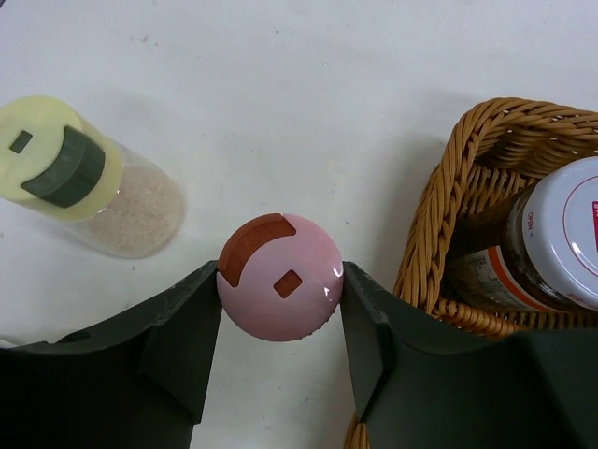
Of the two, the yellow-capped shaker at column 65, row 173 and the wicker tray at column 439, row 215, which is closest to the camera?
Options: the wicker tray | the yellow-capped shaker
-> the yellow-capped shaker
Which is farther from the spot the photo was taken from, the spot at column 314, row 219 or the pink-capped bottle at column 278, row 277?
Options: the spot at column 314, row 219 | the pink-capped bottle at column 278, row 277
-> the spot at column 314, row 219
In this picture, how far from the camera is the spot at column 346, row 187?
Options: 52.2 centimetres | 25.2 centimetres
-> 25.2 centimetres
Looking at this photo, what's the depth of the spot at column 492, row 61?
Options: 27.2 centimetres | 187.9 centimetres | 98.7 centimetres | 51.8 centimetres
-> 27.2 centimetres
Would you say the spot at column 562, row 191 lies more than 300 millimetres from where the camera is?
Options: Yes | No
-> No
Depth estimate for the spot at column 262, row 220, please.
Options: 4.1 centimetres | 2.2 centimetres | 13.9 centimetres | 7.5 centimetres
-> 13.9 centimetres
